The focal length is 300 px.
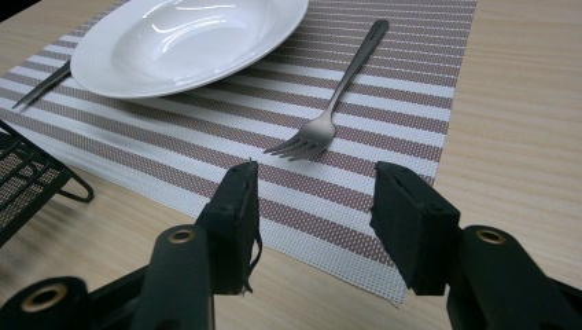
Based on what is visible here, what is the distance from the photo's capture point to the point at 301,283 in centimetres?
14.1

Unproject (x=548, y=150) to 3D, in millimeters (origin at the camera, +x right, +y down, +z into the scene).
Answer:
(142, -8, 163)

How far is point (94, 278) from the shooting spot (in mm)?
161

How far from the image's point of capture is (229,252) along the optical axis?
0.07 meters

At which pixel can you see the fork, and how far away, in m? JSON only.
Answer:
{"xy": [330, 114], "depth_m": 0.204}

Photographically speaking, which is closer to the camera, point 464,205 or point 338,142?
point 464,205

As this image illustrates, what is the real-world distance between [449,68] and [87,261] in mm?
268

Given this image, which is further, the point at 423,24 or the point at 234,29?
the point at 234,29

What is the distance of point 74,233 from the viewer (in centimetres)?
18.2

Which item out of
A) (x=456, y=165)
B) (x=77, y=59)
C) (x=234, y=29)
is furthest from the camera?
(x=234, y=29)

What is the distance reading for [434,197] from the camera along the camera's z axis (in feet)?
0.25

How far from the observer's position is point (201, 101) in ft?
0.79

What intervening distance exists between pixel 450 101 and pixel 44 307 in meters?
0.22

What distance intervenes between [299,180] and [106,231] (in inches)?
4.74

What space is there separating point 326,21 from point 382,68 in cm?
9.4

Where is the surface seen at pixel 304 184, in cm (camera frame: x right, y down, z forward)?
(0.8, 1.2, 17.5)

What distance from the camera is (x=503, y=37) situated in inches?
9.04

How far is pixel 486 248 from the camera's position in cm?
6.3
